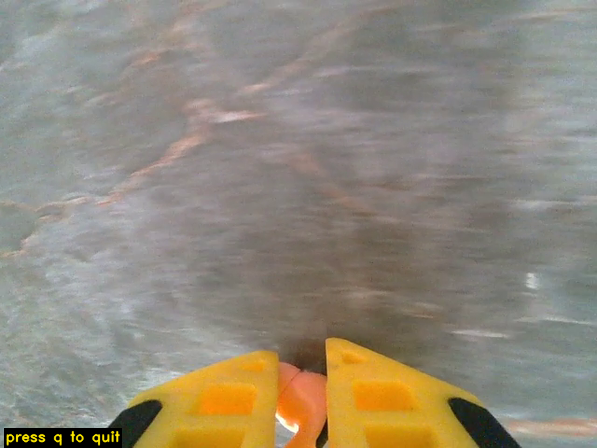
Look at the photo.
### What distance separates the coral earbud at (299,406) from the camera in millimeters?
87 millimeters

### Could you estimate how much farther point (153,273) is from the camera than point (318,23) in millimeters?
37 millimeters

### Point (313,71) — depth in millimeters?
67 millimeters

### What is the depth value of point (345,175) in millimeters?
74 millimeters

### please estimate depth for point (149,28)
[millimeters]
72 millimeters

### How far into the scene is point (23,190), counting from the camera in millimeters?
102 millimeters

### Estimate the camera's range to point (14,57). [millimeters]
84 millimeters

